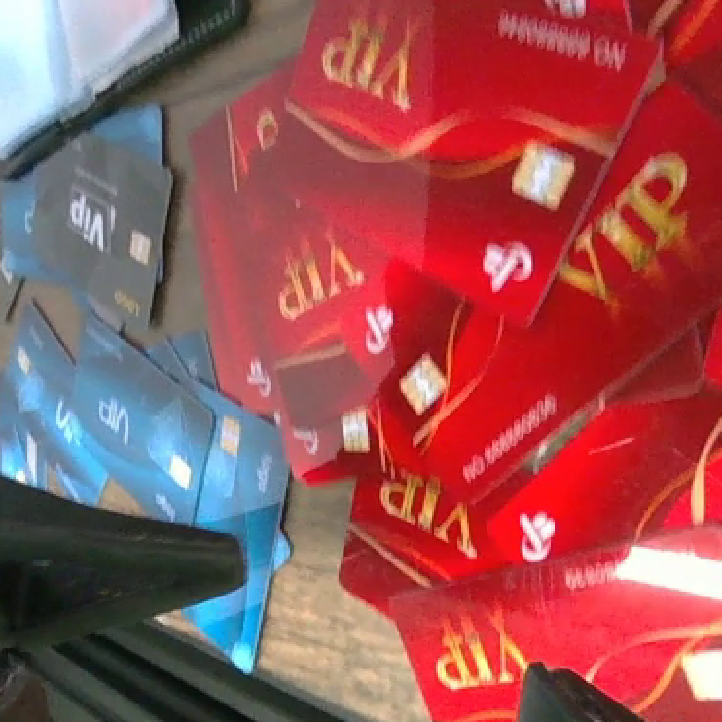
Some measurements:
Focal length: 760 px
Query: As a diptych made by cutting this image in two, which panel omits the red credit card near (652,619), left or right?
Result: left
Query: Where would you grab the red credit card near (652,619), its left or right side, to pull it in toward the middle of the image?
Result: left
